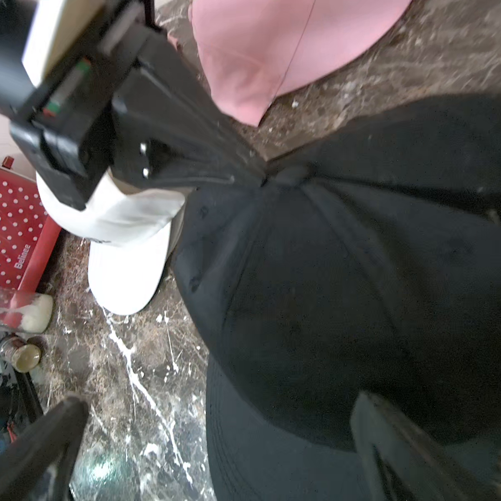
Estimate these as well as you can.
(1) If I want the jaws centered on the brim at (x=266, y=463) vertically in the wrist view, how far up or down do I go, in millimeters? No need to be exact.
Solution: 108 down
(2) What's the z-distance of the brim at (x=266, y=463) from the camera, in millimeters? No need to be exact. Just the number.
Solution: 181
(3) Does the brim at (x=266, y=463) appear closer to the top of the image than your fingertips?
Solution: no
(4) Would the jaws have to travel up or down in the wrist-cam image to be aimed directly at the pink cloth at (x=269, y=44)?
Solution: up
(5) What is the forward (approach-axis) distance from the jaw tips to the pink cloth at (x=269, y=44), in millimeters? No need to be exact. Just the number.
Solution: 251
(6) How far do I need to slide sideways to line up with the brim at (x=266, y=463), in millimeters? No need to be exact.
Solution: 28 to the right
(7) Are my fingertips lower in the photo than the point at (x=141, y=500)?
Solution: no
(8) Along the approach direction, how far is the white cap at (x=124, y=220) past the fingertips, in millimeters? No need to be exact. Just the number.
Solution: 178
